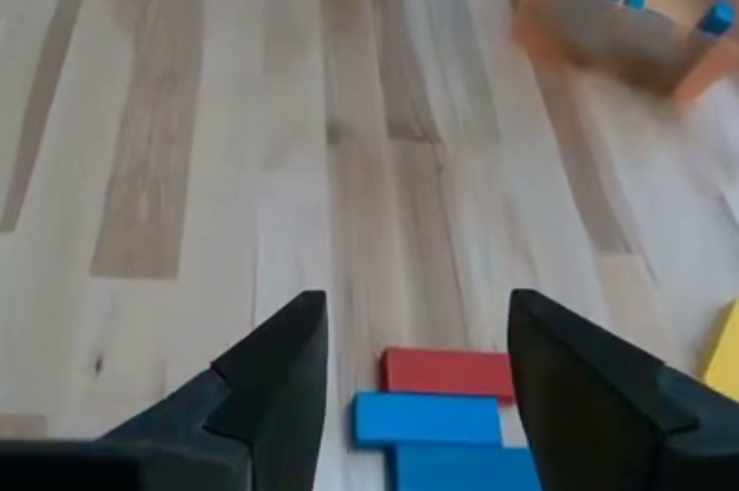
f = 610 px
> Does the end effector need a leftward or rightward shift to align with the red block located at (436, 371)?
right
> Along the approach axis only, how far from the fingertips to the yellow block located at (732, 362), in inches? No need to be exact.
8
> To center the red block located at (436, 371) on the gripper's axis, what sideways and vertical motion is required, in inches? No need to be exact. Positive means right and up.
(1, -5)
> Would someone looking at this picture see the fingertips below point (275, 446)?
No
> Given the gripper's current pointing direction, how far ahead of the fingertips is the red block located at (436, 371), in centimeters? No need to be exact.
18
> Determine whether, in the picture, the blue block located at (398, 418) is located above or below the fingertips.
Below
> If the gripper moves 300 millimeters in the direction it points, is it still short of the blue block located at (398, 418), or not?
No
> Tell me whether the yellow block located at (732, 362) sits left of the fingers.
No
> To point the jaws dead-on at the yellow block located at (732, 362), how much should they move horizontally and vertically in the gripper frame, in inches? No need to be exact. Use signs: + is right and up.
(8, -6)
